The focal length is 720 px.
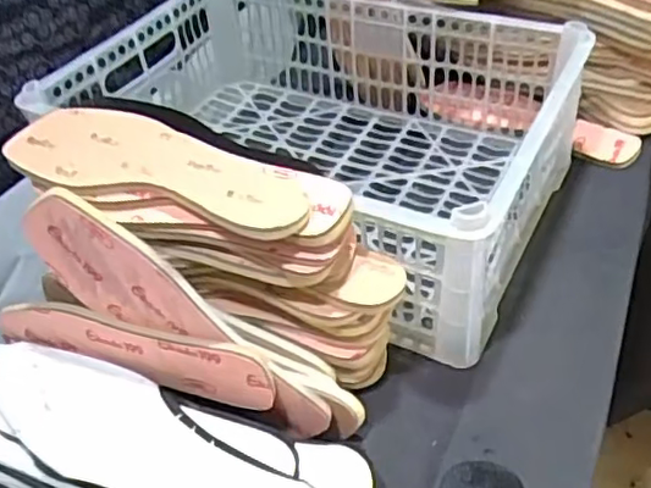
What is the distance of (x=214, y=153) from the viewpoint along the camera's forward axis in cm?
51.8

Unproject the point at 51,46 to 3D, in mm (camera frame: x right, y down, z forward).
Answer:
(-308, -222, 818)

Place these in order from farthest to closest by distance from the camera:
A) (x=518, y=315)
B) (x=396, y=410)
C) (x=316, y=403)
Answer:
(x=518, y=315), (x=396, y=410), (x=316, y=403)

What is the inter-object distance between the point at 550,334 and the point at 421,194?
0.20 metres

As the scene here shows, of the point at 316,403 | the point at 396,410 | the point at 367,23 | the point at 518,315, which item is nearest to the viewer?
the point at 316,403

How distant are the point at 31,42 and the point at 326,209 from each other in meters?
0.50

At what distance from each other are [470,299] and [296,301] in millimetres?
126

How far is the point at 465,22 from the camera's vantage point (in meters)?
0.71

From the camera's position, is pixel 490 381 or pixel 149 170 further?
pixel 490 381

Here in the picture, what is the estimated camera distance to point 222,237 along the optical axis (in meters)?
0.49

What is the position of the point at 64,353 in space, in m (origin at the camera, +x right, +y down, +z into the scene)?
(-0.188, 0.079, 0.523)

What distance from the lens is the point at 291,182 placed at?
49.1 cm

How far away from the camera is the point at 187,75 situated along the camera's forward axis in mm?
842

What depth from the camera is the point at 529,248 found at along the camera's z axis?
0.65m

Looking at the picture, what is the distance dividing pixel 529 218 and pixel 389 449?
270 mm

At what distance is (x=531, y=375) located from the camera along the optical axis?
56.6 cm

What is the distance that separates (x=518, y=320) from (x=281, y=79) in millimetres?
437

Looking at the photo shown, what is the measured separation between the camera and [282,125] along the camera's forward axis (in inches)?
32.80

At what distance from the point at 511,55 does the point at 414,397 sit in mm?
408

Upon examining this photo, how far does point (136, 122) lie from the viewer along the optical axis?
1.766 feet

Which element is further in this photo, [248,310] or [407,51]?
[407,51]

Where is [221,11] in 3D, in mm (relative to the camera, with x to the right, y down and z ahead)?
(-121, -271, 842)

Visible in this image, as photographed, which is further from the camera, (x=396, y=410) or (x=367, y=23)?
(x=367, y=23)
